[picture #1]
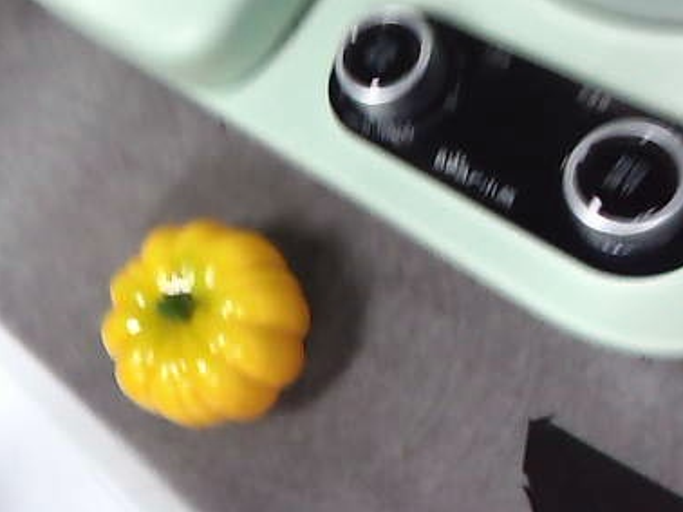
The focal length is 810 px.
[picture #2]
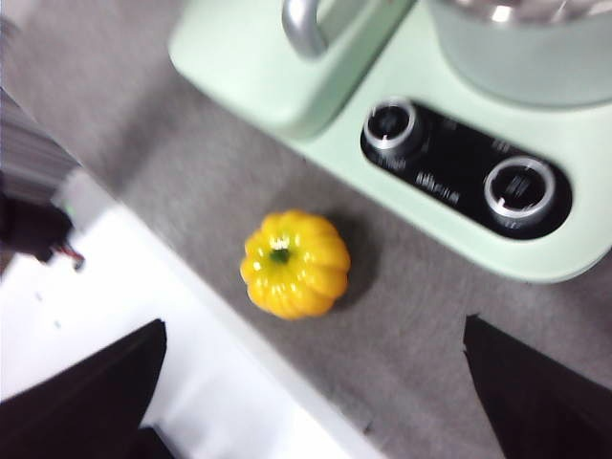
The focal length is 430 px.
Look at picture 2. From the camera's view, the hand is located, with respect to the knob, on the left.
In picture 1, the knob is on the right.
